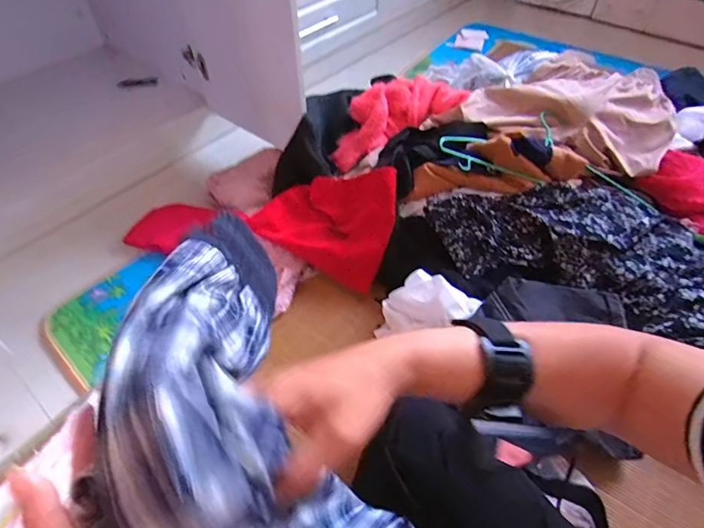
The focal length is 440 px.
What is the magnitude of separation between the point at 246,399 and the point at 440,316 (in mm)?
506

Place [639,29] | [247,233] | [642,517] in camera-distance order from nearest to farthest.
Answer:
1. [247,233]
2. [642,517]
3. [639,29]

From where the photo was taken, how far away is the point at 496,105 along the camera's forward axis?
958mm

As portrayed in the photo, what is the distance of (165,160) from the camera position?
4.092 feet

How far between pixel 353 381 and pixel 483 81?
1.07 meters

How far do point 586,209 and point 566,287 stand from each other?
0.15 meters

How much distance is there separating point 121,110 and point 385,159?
79.4cm

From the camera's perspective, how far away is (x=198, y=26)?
1000 mm

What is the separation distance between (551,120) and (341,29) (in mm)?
846

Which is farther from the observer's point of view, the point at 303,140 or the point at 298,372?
the point at 303,140

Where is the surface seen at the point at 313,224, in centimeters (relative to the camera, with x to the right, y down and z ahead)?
(-7.5, -7.6, 85.0)

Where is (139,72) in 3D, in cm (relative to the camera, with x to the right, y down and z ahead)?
(-58.4, -52.5, 119.7)

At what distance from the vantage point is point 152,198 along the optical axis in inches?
48.91

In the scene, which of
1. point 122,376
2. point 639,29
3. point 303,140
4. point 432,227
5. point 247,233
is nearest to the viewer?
point 122,376

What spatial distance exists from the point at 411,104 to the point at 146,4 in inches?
26.84

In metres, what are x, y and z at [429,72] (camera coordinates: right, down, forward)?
(0.263, -0.651, 1.485)

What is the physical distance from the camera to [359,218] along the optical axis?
32.17 inches

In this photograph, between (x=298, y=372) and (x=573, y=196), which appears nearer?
(x=298, y=372)

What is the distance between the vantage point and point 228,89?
1020 mm

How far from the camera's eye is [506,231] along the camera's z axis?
2.529ft

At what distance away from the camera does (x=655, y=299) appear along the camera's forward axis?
72.4 centimetres

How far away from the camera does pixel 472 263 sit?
0.75 meters

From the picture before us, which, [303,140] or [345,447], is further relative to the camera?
[303,140]
